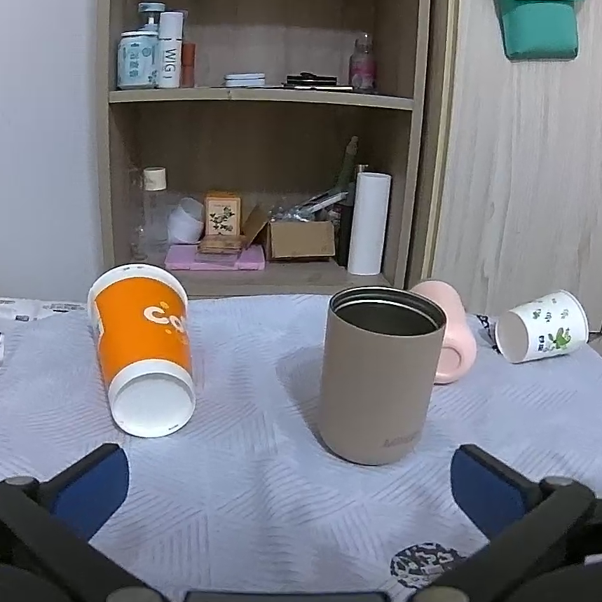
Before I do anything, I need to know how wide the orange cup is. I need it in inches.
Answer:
2.7
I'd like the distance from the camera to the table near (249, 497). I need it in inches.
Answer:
11.9
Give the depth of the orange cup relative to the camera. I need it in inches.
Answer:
13.3
